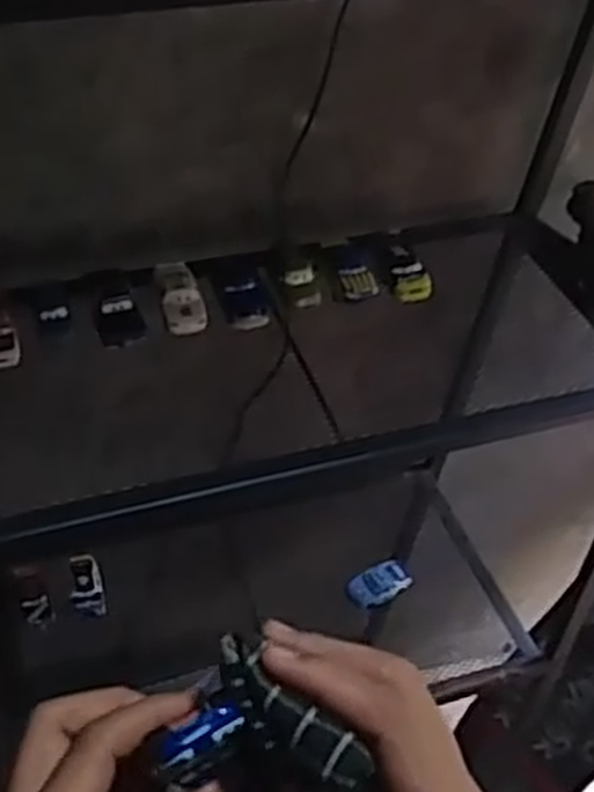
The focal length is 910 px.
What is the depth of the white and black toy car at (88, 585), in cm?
99.1
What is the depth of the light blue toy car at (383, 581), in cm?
100.5
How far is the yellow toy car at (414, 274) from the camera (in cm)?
78.5
